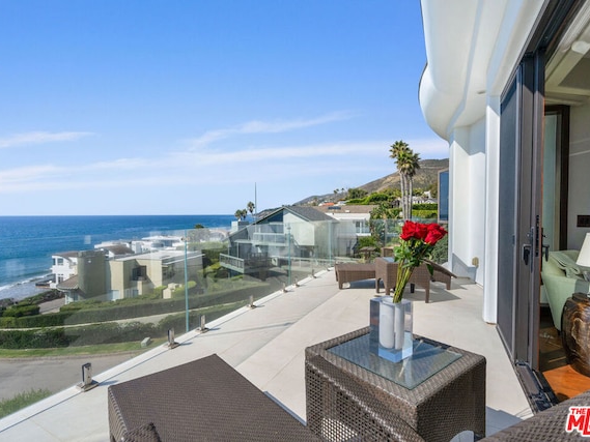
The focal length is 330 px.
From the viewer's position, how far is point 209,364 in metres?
1.80

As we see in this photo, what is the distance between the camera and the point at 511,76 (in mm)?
2997

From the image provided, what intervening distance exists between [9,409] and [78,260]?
3.76 ft

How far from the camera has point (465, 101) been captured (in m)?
5.28

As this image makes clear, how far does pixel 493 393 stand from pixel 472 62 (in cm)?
338

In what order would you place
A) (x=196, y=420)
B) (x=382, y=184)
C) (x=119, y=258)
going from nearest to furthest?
(x=196, y=420) < (x=119, y=258) < (x=382, y=184)

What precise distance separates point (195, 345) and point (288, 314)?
4.64ft

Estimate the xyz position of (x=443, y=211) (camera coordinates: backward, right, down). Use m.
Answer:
(-8.77, 3.88, -0.24)

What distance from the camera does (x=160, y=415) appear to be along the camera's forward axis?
1.35 metres

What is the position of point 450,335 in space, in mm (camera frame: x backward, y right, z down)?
(-3490, 1617, 1203)

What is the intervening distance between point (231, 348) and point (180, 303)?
0.95m

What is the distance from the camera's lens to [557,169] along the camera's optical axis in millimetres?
4350

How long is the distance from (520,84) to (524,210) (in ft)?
3.30

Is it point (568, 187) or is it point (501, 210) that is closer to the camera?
point (501, 210)

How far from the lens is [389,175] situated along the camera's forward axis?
71372 mm

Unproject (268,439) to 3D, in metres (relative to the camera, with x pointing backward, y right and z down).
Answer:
(-1.27, -0.11, 0.85)

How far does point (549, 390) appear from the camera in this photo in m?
2.28

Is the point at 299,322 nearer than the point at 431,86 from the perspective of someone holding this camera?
Yes

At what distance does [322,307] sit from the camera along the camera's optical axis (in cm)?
459

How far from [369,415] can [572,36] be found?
328 centimetres

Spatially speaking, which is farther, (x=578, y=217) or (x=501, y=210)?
(x=578, y=217)

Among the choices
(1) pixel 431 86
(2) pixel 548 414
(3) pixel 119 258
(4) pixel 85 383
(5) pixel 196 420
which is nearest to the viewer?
(2) pixel 548 414

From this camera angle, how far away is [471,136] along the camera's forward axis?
22.0 feet
